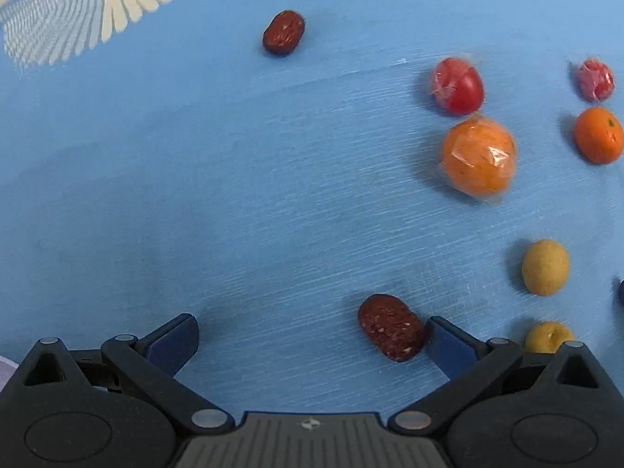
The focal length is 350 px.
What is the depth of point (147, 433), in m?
0.05
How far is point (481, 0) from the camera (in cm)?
19.8
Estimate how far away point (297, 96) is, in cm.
17.6
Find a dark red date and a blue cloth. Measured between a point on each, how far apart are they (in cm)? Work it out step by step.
Dark red date: pixel (391, 327), depth ≈ 13.2 cm
Blue cloth: pixel (184, 203), depth ≈ 16.2 cm
Difference in the image plane ≈ 10.8 cm
Depth difference = 16.2 − 13.2 = 3.0 cm
Total distance = √(difference in the image plane² + depth difference²) = √(10.8² + 3.0²) = 11.2 cm
